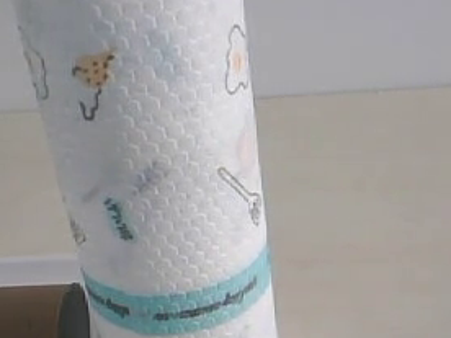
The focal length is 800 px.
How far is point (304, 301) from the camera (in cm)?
43.9
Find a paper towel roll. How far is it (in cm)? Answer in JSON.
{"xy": [129, 4], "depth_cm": 25.8}
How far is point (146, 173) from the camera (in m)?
0.291
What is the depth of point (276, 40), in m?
0.651
